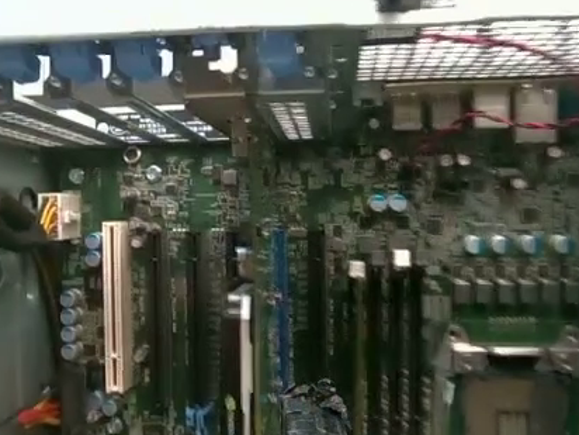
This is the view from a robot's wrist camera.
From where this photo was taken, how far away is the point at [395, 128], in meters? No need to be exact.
Its depth is about 0.26 meters.
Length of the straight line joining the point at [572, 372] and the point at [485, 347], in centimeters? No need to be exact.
Around 4 centimeters.
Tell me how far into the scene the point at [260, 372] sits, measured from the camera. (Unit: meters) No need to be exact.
0.21 meters.
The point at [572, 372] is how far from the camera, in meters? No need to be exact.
Estimated at 0.26 meters.
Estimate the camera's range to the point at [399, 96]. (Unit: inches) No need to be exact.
The point at [399, 96] sits about 10 inches away.
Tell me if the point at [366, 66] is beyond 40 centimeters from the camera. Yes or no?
no
